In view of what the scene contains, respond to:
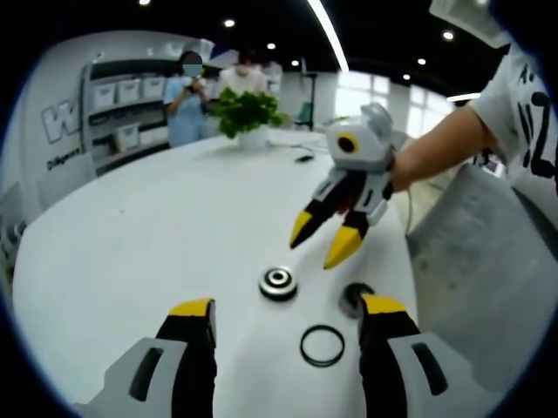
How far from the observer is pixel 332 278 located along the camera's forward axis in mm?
220

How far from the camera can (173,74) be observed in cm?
169.1

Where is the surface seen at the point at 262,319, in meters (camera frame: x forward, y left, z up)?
(0.168, 0.021, -0.108)

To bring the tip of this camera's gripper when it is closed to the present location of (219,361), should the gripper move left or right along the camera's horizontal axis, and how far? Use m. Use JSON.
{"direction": "left", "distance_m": 0.061}

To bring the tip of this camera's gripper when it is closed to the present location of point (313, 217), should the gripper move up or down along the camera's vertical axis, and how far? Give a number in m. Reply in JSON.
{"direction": "up", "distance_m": 0.055}

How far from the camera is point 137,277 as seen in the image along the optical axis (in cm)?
18.5

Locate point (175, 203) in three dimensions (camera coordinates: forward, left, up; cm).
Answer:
(36.7, 24.1, 2.4)

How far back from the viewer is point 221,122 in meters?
0.718

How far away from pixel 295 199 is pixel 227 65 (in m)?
3.126

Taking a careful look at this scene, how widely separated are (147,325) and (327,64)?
531.0 cm

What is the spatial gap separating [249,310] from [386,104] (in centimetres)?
499.6

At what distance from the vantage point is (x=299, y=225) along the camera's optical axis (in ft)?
0.742

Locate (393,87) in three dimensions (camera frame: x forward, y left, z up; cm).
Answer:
(316.9, -273.4, 313.6)

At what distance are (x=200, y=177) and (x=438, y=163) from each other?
0.588 m

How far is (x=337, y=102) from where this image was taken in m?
3.807

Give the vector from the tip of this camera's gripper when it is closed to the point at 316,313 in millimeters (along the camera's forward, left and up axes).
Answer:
(60, -32, -48)

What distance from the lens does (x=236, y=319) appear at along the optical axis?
16.5cm

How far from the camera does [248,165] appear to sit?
615 mm

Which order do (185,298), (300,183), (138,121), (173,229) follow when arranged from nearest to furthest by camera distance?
(185,298) → (173,229) → (300,183) → (138,121)

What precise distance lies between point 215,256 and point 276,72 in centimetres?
469.0

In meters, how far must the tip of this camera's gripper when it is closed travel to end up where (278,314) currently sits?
0.075

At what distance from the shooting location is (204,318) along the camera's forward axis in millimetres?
78

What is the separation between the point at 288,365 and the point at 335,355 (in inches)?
1.78

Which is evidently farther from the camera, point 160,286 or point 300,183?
point 300,183

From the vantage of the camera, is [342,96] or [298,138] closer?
[298,138]

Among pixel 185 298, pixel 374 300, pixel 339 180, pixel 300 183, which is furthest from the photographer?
pixel 300 183
